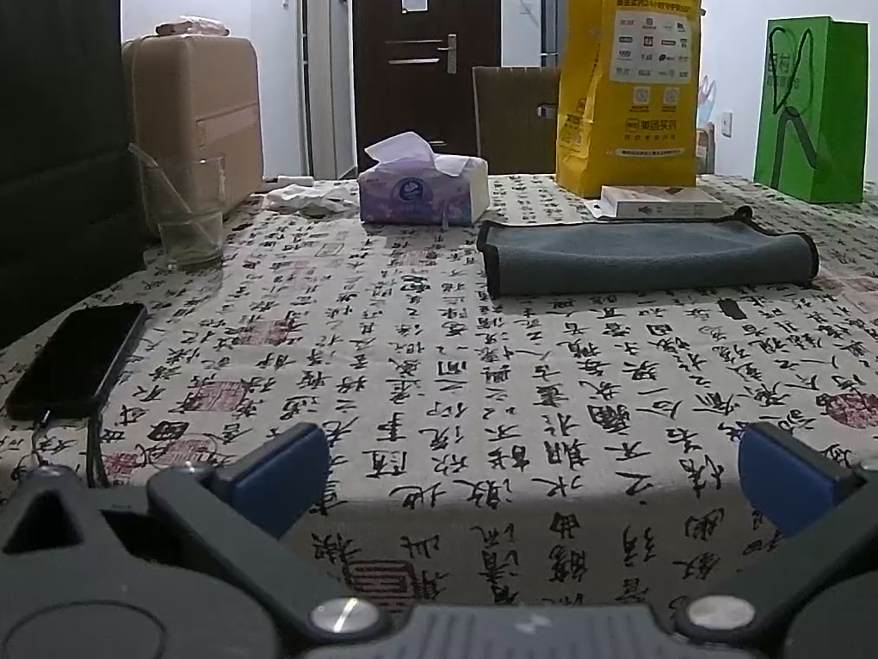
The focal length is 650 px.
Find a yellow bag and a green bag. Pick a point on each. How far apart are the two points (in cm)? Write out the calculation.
Yellow bag: at (632, 52), depth ≈ 77.7 cm
Green bag: at (813, 117), depth ≈ 82.8 cm
Offset in the image plane ≈ 27.6 cm
Depth offset = 82.8 - 77.7 = 5.1 cm
Total distance = √(offset in the image plane² + depth offset²) = √(27.6² + 5.1²) = 28.1 cm
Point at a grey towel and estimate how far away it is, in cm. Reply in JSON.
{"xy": [598, 258], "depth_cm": 51.0}
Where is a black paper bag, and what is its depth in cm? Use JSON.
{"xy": [39, 55], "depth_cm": 39.0}
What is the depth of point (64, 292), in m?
0.452
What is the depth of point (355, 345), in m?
0.416
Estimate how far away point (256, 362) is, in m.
0.387
